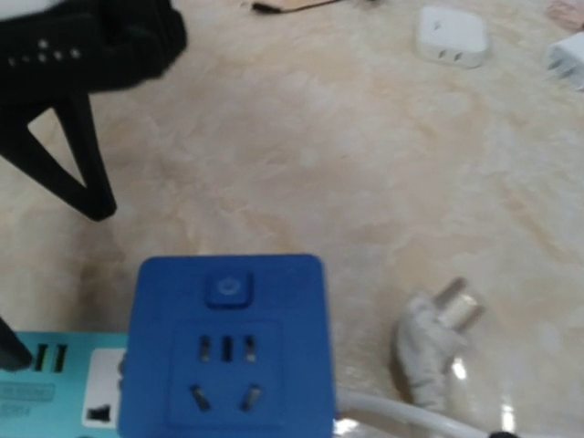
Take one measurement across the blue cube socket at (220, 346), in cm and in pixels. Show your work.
True size ~ 5.7 cm
Edge pixels: (128, 346), (329, 346)
Apparent size = 329 - 128 = 201 px
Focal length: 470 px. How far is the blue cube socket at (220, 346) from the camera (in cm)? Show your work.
Depth = focal length * true size / apparent size = 470 * 5.7 / 201 = 13.3 cm
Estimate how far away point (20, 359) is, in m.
0.150
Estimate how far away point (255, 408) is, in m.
0.117
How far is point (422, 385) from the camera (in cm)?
19.0
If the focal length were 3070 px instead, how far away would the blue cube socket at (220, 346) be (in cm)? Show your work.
Depth = focal length * true size / apparent size = 3070 * 5.7 / 201 = 87.1 cm
